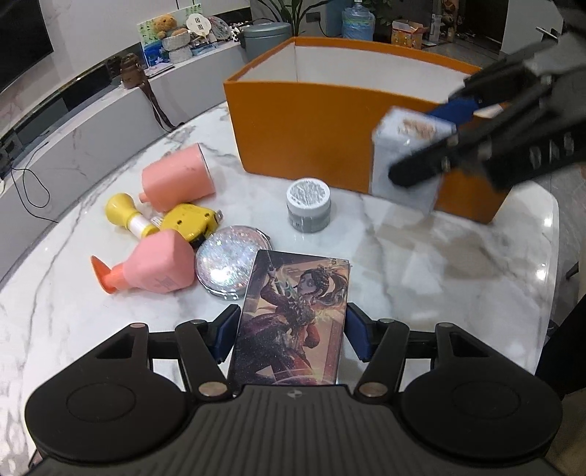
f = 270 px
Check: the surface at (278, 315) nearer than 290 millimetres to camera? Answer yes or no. Yes.
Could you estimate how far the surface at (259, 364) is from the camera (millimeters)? 124 millimetres.
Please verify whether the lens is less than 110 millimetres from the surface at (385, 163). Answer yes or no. No.
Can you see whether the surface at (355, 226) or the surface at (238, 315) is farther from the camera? The surface at (355, 226).
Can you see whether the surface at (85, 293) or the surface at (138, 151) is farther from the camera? The surface at (138, 151).
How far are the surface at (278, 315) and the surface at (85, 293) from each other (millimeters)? 248 millimetres.
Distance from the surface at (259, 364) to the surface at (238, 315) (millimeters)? 28 millimetres.
